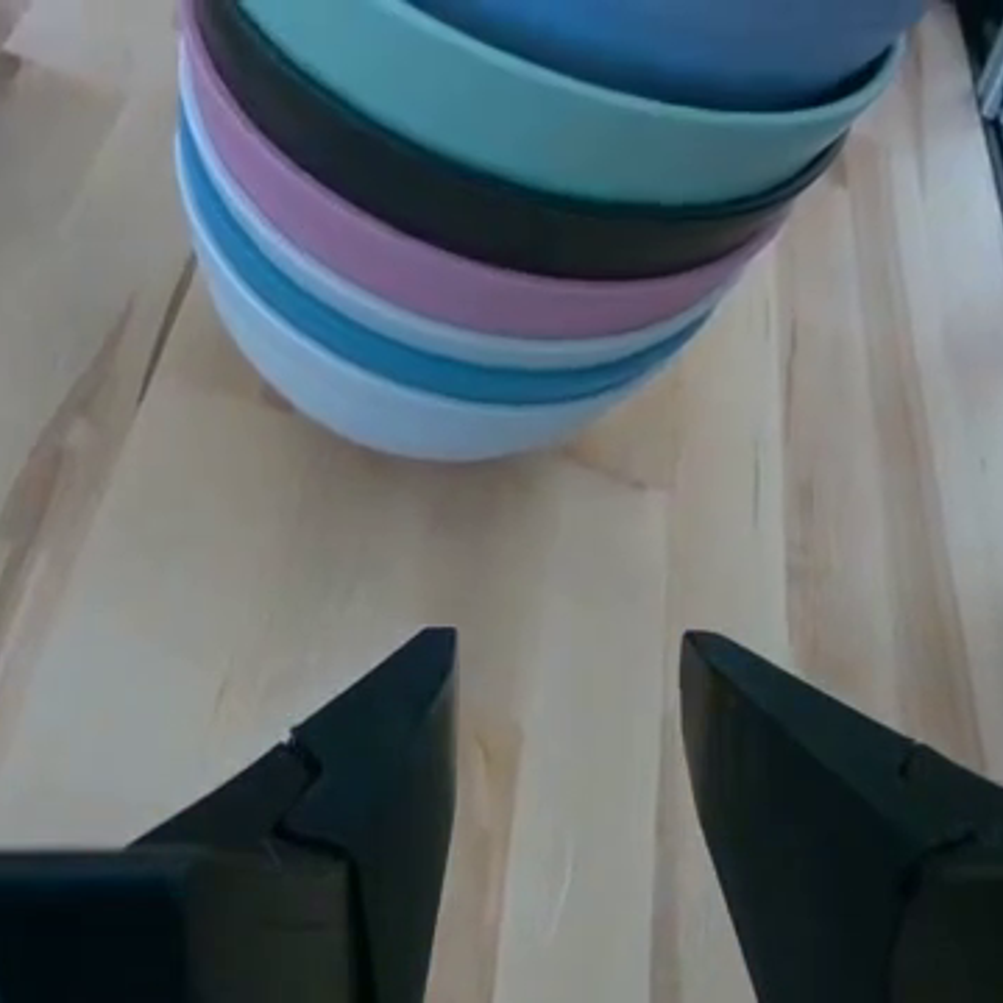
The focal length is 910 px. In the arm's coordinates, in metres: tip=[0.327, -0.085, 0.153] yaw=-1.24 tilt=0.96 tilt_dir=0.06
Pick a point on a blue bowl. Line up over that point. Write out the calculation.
Blue bowl: at (709, 54)
Going straight down, the gripper lands at: (327, 877)
Error right in the image ~ 0.014 m
Error up in the image ~ 0.089 m
Image right, in the arm's axes = (cos(yaw), sin(yaw)) = (cos(-1.24), sin(-1.24)) = (0.325, -0.946)
Image up, in the arm's axes = (-sin(yaw), cos(yaw)) = (0.946, 0.325)
Move = error right * image right + error up * image up = 0.014 * (0.325, -0.946) + 0.089 * (0.946, 0.325) = (0.089, 0.016) m
Target = tip + move = (0.327, -0.085) + (0.089, 0.016) = (0.416, -0.069) m
Length of the move = sqrt(0.089**2 + 0.016**2) = 0.090 m
Already lined up (within 0.02 m)? 0.090 >= 0.02, so no
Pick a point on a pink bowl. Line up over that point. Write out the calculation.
Pink bowl: at (497, 302)
Going straight down, the gripper lands at: (327, 877)
Error right in the image ~ 0.001 m
Error up in the image ~ 0.086 m
Image right, in the arm's axes = (cos(yaw), sin(yaw)) = (cos(-1.24), sin(-1.24)) = (0.325, -0.946)
Image up, in the arm's axes = (-sin(yaw), cos(yaw)) = (0.946, 0.325)
Move = error right * image right + error up * image up = 0.001 * (0.325, -0.946) + 0.086 * (0.946, 0.325) = (0.082, 0.027) m
Target = tip + move = (0.327, -0.085) + (0.082, 0.027) = (0.409, -0.058) m
Length of the move = sqrt(0.082**2 + 0.027**2) = 0.086 m
Already lined up (within 0.02 m)? 0.086 >= 0.02, so no
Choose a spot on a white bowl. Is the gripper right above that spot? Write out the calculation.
White bowl: at (405, 422)
Going straight down, the gripper lands at: (327, 877)
Error right in the image ~ -0.005 m (as if seen from straight overhead; perspective puts the point's pixel right of the landing spot)
Error up in the image ~ 0.090 m
Image right, in the arm's axes = (cos(yaw), sin(yaw)) = (cos(-1.24), sin(-1.24)) = (0.325, -0.946)
Image up, in the arm's axes = (-sin(yaw), cos(yaw)) = (0.946, 0.325)
Move = error right * image right + error up * image up = -0.005 * (0.325, -0.946) + 0.090 * (0.946, 0.325) = (0.084, 0.034) m
Target = tip + move = (0.327, -0.085) + (0.084, 0.034) = (0.411, -0.051) m
Length of the move = sqrt(0.084**2 + 0.034**2) = 0.091 m
Lined up (within 0.02 m)? 0.091 >= 0.02, so no
